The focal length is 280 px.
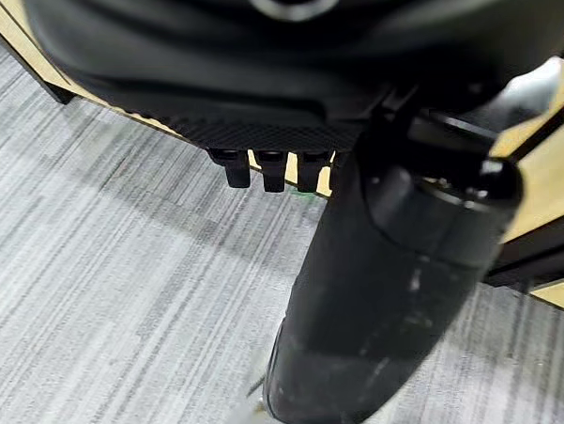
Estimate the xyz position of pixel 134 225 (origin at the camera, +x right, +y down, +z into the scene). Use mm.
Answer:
(-356, 34, 707)

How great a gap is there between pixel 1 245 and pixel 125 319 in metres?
0.390

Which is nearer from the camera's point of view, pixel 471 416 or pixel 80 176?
pixel 471 416

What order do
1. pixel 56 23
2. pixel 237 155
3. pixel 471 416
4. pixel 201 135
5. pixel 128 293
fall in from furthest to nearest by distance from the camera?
pixel 128 293 > pixel 471 416 > pixel 237 155 > pixel 201 135 > pixel 56 23

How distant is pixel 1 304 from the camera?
25.31 inches

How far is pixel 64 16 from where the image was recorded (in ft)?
0.151

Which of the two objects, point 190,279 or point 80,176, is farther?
point 80,176

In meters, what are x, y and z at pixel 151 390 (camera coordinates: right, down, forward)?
(-0.253, 0.347, 0.549)

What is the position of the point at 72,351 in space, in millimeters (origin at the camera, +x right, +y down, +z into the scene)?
(-430, 286, 589)

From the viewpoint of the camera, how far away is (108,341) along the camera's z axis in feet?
1.944

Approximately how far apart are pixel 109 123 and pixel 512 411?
1.169m

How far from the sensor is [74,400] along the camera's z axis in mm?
550

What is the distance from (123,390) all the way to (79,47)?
68.5 centimetres

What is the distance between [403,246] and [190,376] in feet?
2.043

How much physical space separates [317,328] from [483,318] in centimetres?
65.8

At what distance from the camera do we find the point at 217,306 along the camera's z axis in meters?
0.607

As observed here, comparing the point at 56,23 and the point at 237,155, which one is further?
the point at 237,155

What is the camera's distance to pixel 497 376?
0.518 metres

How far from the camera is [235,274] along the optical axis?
633mm

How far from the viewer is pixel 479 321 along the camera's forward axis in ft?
1.832

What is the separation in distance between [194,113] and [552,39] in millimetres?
68

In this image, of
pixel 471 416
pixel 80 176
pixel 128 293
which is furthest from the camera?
pixel 80 176

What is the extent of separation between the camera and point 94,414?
21.20 inches
